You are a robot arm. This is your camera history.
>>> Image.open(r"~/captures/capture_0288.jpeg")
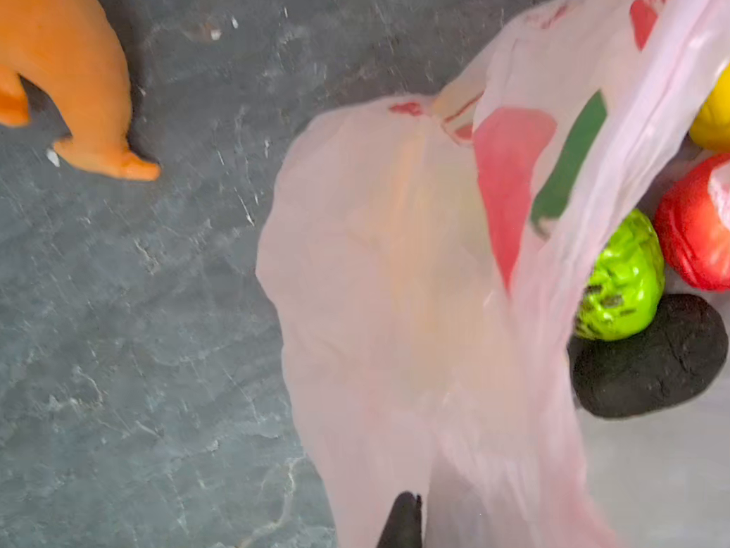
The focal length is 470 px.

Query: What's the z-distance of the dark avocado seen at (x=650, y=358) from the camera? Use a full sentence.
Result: The distance between the lens and the dark avocado seen at (x=650, y=358) is 234mm.
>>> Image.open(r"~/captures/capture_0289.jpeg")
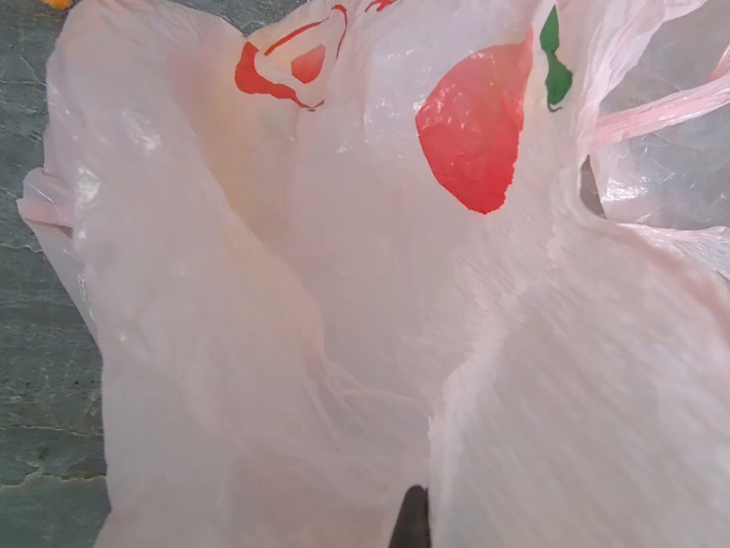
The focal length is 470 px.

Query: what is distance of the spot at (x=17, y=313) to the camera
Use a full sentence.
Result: The range from the camera to the spot at (x=17, y=313) is 203mm.
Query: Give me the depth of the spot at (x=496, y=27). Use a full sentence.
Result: Along the camera's viewing axis, the spot at (x=496, y=27) is 107mm out.
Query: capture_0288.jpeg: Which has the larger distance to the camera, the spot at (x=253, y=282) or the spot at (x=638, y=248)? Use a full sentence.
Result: From the camera's viewpoint, the farther of the spot at (x=253, y=282) and the spot at (x=638, y=248) is the spot at (x=253, y=282).
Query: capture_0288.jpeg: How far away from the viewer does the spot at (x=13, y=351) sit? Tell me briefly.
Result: The spot at (x=13, y=351) sits 355mm from the camera.
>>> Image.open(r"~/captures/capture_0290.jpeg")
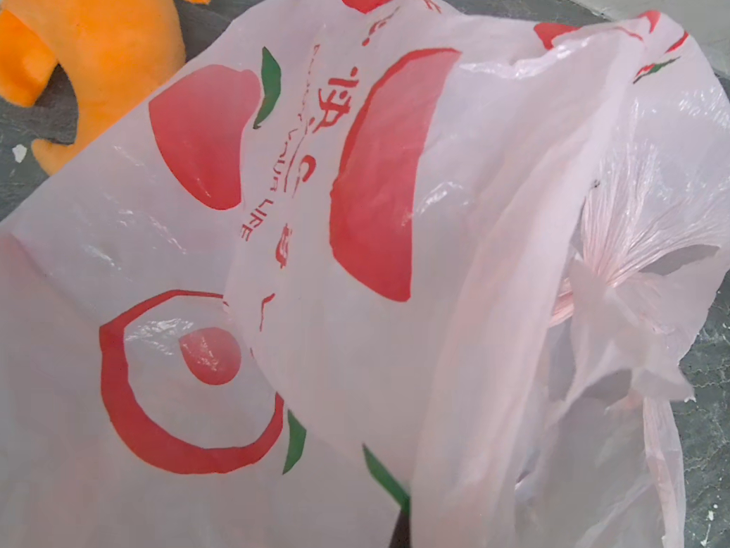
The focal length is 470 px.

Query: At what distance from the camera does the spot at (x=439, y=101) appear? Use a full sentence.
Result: The distance between the lens and the spot at (x=439, y=101) is 100mm.
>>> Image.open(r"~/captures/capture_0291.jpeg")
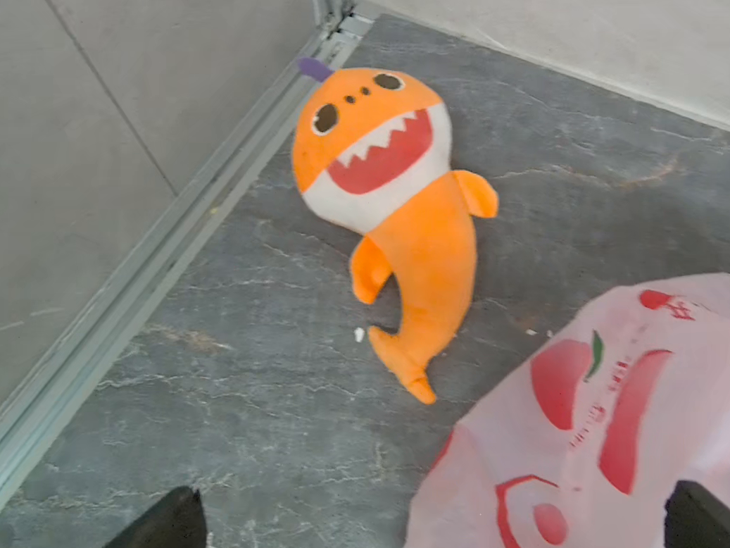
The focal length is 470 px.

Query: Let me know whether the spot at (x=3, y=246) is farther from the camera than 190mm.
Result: Yep
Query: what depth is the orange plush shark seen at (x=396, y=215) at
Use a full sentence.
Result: The orange plush shark seen at (x=396, y=215) sits 325mm from the camera.
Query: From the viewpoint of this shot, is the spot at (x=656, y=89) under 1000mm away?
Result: Yep
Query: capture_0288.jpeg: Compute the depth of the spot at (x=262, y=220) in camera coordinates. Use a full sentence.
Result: By my estimate, the spot at (x=262, y=220) is 318mm from the camera.
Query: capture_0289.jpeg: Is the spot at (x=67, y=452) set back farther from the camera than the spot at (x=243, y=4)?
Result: Nope
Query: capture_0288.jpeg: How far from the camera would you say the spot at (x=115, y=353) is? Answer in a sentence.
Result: The distance between the camera and the spot at (x=115, y=353) comes out to 342mm.
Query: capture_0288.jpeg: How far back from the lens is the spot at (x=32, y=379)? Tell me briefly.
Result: From the lens, the spot at (x=32, y=379) is about 353mm away.
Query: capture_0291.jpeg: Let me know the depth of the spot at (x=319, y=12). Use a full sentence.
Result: Seen from the camera, the spot at (x=319, y=12) lies at a depth of 562mm.
